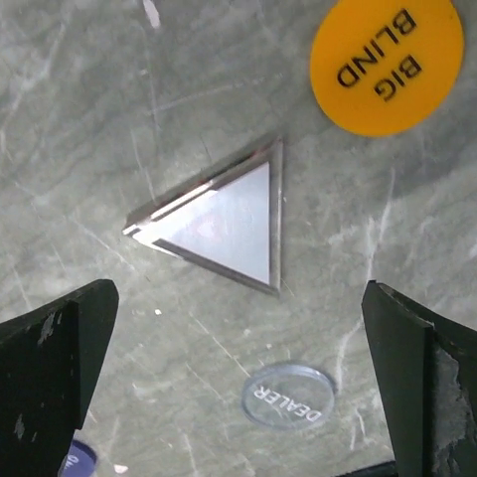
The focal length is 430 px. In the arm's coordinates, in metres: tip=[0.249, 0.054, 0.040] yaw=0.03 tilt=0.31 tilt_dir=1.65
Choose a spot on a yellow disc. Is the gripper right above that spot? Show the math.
Yellow disc: pixel (390, 42)
Going straight down, the gripper lands at: (243, 240)
Error right in the picture: about 0.047 m
Error up in the picture: about 0.076 m
Picture right, in the arm's axes = (cos(yaw), sin(yaw)) = (cos(0.03), sin(0.03)) = (1.000, 0.030)
Picture up, in the arm's axes = (-sin(yaw), cos(yaw)) = (-0.030, 1.000)
Move = error right * picture right + error up * picture up = 0.047 * (1.000, 0.030) + 0.076 * (-0.030, 1.000) = (0.045, 0.077) m
New position = tip + move = (0.249, 0.054) + (0.045, 0.077) = (0.294, 0.131) m
Distance to move = sqrt(0.045^2 + 0.077^2) = 0.089 m
Lined up (within 0.02 m)? 0.089 >= 0.02, so no
